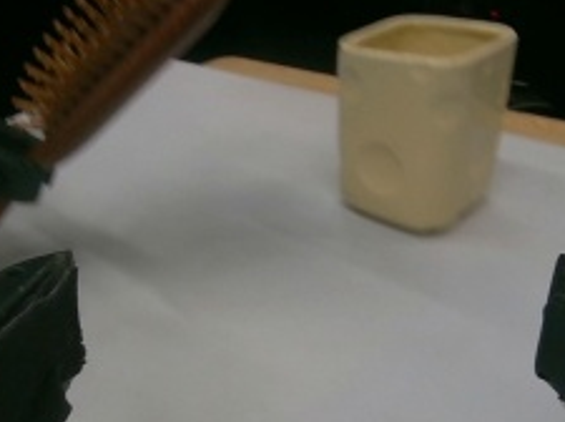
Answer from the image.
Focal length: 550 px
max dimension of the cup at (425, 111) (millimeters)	138
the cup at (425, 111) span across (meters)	0.09
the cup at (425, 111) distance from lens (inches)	11
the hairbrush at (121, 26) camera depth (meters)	0.25
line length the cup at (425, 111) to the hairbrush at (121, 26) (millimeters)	160
